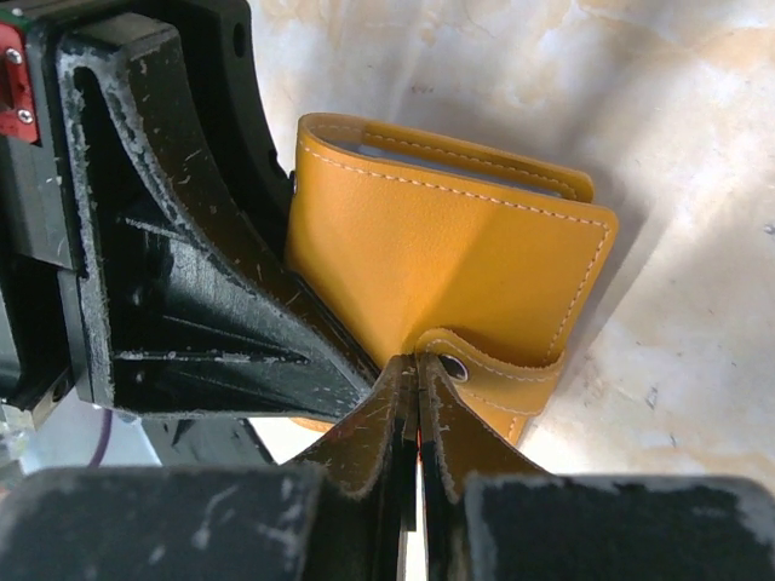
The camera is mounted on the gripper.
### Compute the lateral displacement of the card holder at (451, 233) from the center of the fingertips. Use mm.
8 to the right

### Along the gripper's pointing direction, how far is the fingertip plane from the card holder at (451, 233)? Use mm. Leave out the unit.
7

